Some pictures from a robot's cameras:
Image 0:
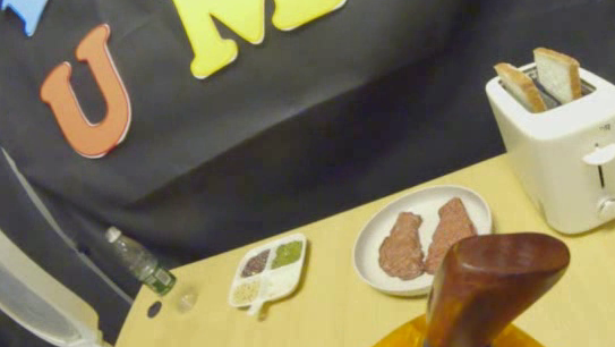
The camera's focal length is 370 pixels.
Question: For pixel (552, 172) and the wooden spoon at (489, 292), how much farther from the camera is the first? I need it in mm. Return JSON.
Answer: {"result_mm": 238}

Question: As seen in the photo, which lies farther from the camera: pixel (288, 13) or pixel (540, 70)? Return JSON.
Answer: {"result": "pixel (288, 13)"}

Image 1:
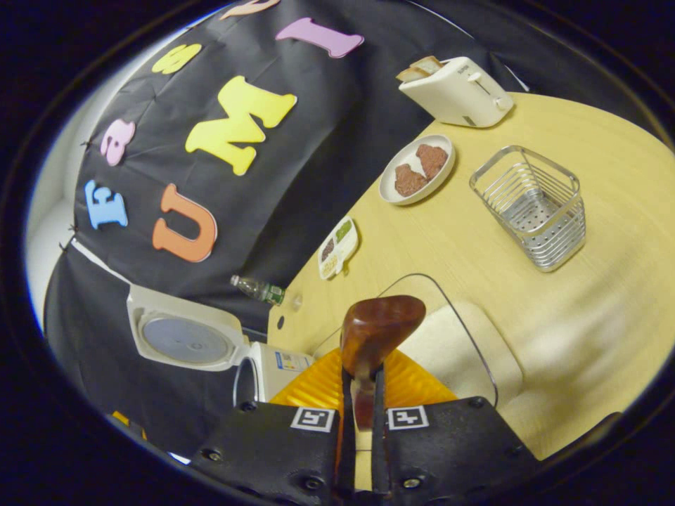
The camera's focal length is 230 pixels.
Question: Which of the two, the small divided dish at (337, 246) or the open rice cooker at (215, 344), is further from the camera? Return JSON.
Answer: {"result": "small divided dish"}

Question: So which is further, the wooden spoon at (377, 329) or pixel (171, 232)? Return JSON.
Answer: {"result": "pixel (171, 232)"}

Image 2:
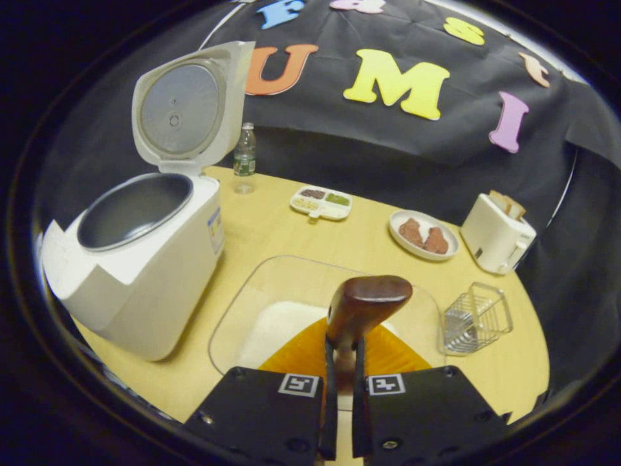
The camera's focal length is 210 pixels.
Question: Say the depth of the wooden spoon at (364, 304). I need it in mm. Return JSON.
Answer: {"result_mm": 68}

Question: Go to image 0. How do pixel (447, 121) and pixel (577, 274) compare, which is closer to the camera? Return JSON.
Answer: {"result": "pixel (577, 274)"}

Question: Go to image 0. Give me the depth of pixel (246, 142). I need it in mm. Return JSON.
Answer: {"result_mm": 774}

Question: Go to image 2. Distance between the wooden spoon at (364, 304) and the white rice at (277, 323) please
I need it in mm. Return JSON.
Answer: {"result_mm": 226}

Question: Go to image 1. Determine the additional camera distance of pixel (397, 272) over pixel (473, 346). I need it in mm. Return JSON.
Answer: {"result_mm": 179}

